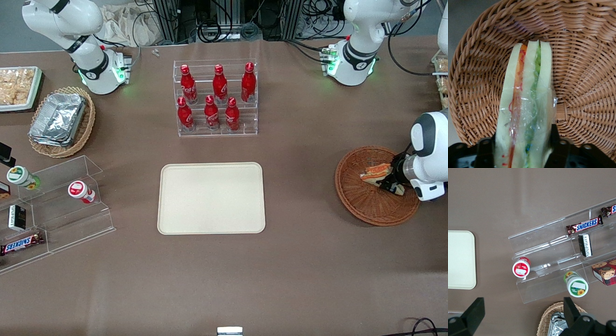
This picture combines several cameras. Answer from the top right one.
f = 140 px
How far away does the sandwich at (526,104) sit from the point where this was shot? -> 12.8 centimetres
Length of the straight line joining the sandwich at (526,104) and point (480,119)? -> 12.5 centimetres
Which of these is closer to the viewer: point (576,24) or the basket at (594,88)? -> point (576,24)
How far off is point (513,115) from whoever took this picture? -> 12.6 centimetres
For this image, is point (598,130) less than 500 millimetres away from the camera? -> yes
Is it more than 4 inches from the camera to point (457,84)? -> yes
